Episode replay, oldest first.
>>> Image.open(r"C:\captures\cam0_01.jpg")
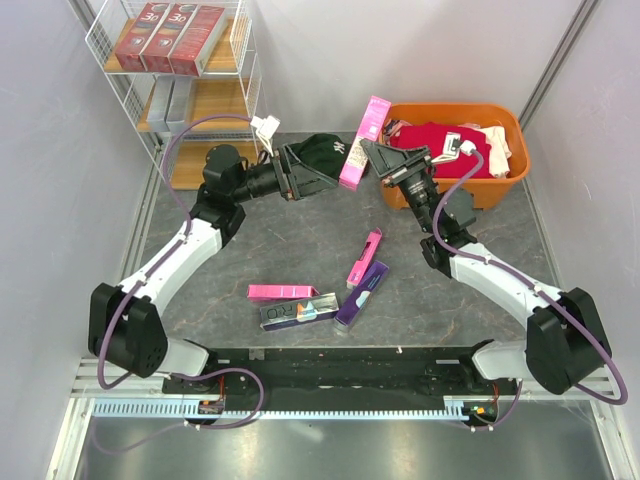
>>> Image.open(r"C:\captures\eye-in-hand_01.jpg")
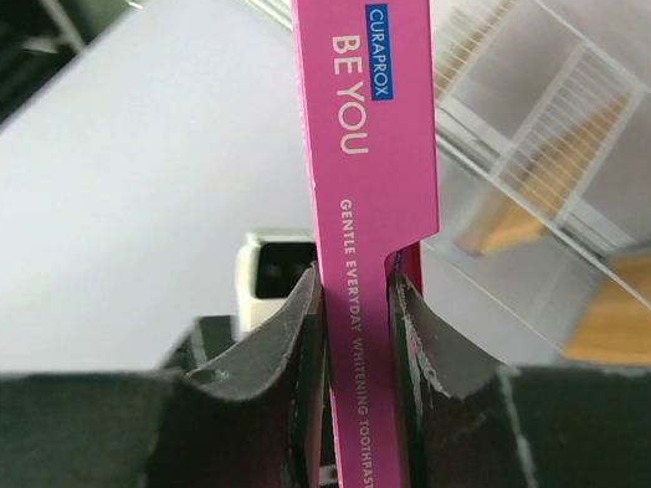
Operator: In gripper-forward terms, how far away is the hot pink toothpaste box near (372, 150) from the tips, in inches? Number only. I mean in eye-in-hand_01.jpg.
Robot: 0.3
